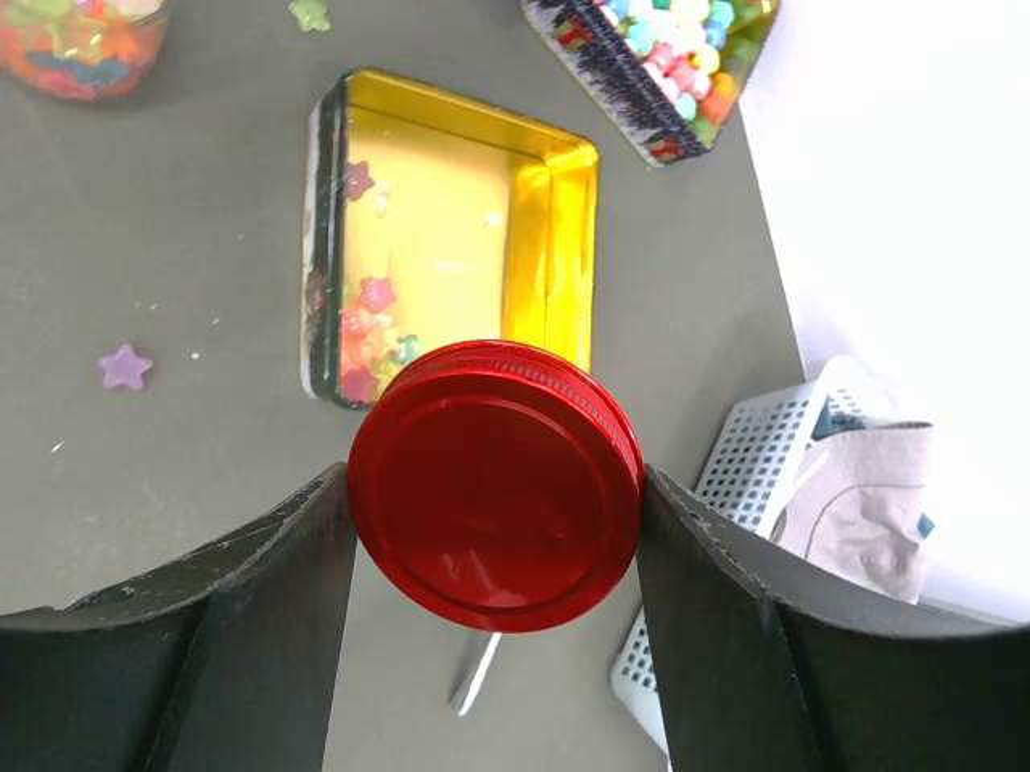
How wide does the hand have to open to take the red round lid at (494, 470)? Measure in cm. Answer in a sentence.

To grasp the red round lid at (494, 470), the gripper must open about 6.0 centimeters.

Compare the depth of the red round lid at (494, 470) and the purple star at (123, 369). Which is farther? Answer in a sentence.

For the red round lid at (494, 470) versus the purple star at (123, 369), the deeper object is the purple star.

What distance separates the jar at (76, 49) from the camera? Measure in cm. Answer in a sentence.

The jar at (76, 49) lies at roughly 24.0 centimeters from the camera.

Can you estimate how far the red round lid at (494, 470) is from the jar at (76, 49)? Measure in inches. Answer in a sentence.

Measured in 3D, the distance from the jar at (76, 49) to the red round lid at (494, 470) is 9.8 inches.

